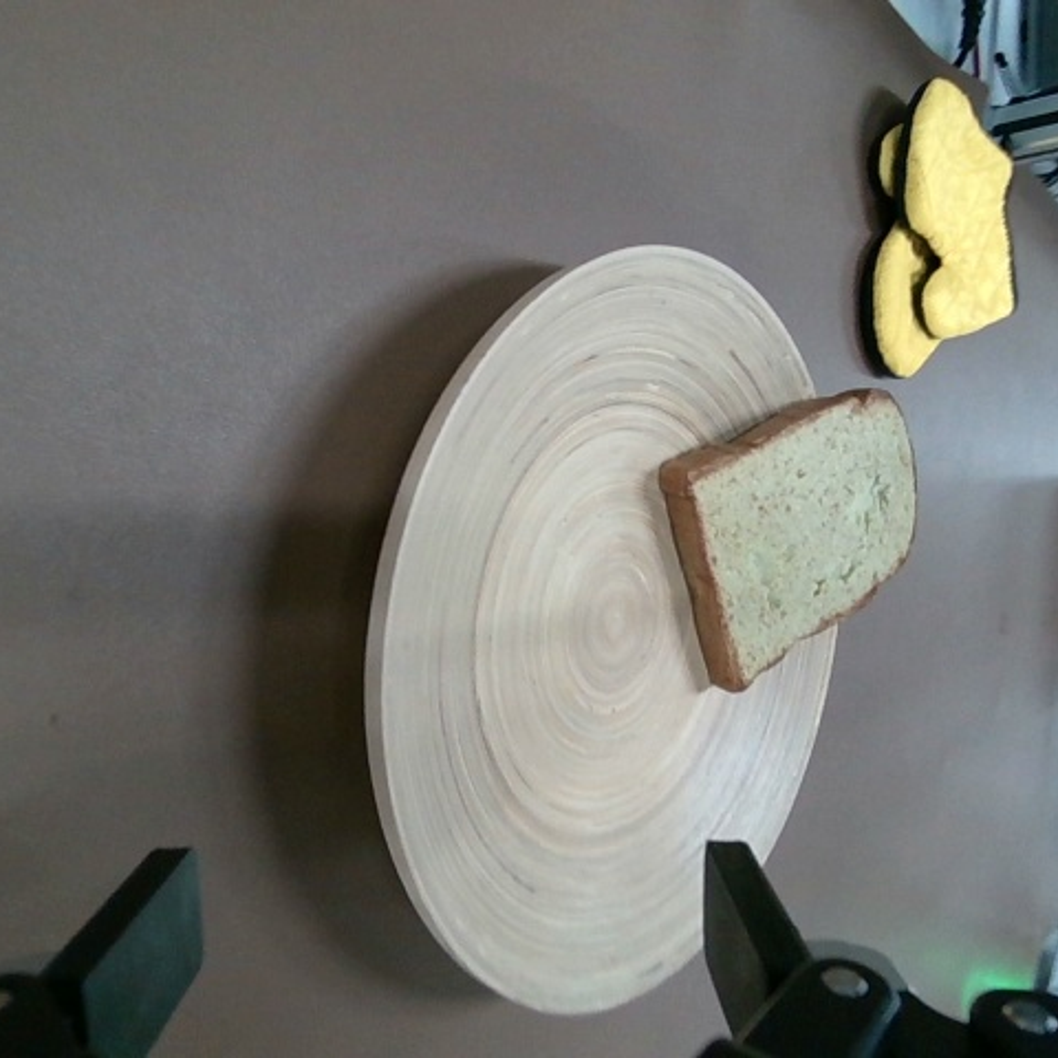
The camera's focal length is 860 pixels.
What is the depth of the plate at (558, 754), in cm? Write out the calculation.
Physical size ≈ 28.5 cm
Edges: (600, 258), (600, 1008)
Apparent size = 1008 − 258 = 750 px
Distance = focal length × physical size ÷ apparent size = 860 × 28.5 ÷ 750 = 32.7 cm
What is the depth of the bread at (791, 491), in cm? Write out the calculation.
Physical size ≈ 11.0 cm
Edges: (773, 416), (826, 626)
Apparent size = √((826 − 773)² + (626 − 416)²) = 217 px
Distance = focal length × physical size ÷ apparent size = 860 × 11.0 ÷ 217 = 43.6 cm
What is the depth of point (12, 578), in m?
0.209
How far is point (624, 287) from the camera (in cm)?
31.6
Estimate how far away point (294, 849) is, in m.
0.274
